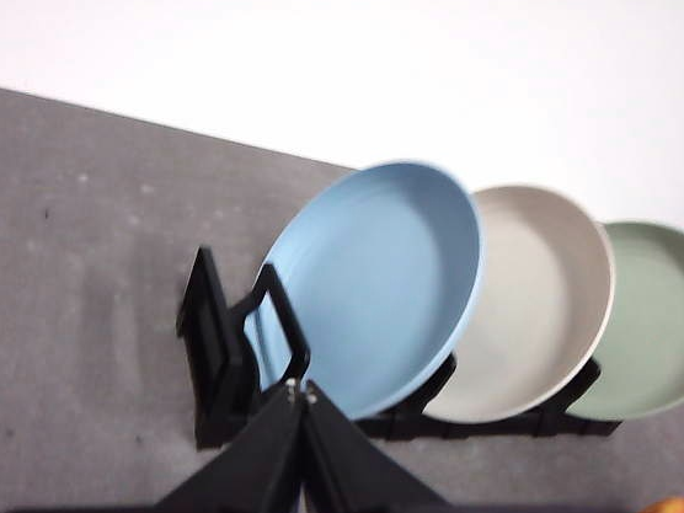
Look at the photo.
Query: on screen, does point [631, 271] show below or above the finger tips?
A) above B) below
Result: A
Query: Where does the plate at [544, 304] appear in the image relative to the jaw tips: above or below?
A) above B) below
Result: A
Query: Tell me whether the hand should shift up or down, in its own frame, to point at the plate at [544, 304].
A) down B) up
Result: A
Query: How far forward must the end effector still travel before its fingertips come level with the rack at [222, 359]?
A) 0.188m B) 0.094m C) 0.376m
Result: A
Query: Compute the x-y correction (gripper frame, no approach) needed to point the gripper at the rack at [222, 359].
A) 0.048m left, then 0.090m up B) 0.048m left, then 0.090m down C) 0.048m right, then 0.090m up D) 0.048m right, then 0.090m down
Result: B
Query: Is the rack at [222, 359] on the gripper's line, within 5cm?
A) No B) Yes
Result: A
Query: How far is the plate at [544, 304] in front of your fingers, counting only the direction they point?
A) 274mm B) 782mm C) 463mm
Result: A
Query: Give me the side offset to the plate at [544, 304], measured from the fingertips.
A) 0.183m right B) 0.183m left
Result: A
